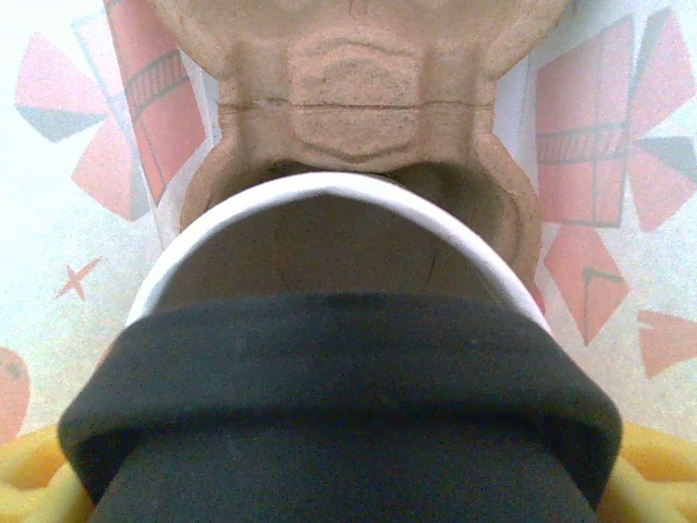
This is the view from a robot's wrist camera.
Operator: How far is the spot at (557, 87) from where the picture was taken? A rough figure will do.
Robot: 6 inches
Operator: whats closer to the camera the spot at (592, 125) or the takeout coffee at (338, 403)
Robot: the takeout coffee at (338, 403)
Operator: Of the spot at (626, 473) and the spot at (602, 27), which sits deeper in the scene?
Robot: the spot at (602, 27)
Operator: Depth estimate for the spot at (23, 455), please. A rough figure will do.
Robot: 3 inches
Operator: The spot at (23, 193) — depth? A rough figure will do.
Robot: 6 inches
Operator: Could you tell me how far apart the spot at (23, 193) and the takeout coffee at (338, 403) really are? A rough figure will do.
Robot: 7 inches
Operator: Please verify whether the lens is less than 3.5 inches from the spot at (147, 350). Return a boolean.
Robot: true
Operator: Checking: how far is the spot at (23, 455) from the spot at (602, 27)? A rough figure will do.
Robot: 7 inches
